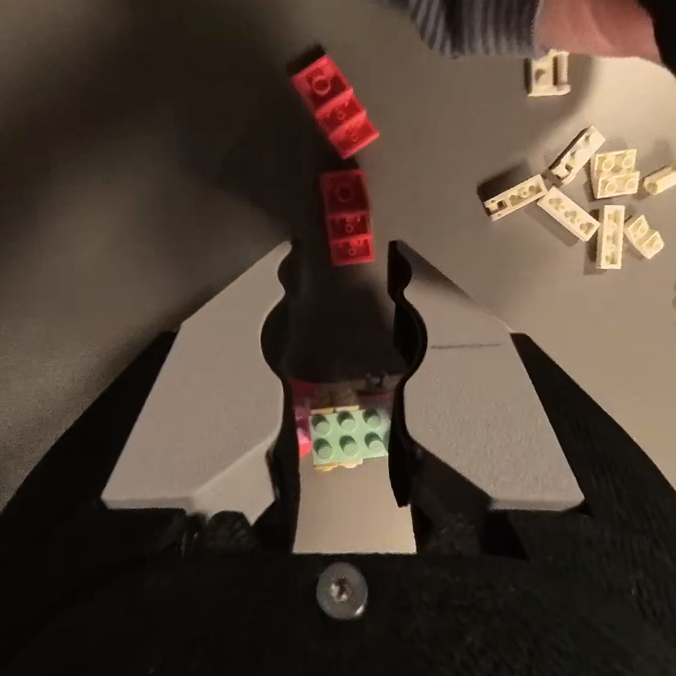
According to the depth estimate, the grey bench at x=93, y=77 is 0.143 m from the camera.
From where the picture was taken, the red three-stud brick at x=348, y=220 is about 0.156 m away.
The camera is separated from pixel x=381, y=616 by 0.052 m.
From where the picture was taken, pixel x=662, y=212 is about 0.167 m away.
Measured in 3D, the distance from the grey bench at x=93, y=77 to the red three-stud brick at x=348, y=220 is 0.101 m.
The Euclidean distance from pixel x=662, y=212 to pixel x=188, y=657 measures 0.203 m.
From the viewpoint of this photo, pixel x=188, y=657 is 0.050 m away.
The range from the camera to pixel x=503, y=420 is 0.077 m.
